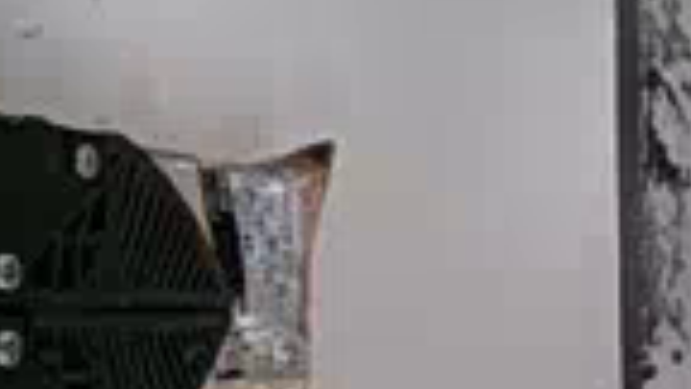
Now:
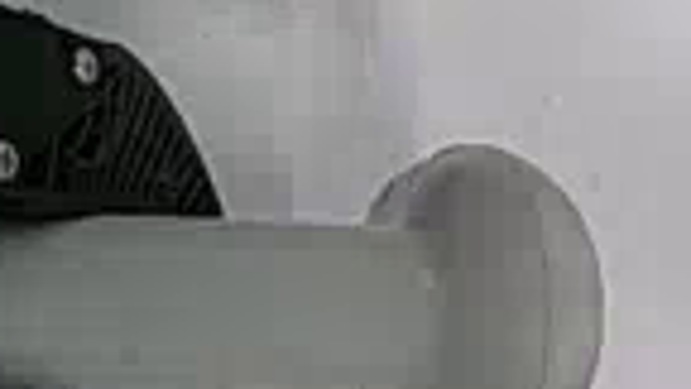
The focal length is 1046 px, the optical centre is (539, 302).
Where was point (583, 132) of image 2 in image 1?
out of view
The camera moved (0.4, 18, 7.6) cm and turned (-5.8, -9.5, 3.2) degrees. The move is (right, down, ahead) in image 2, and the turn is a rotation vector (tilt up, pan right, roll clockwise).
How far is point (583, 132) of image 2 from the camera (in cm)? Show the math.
Same point in image 1: out of view, so can't triangulate
Depth by eye ≈ 36.7 cm
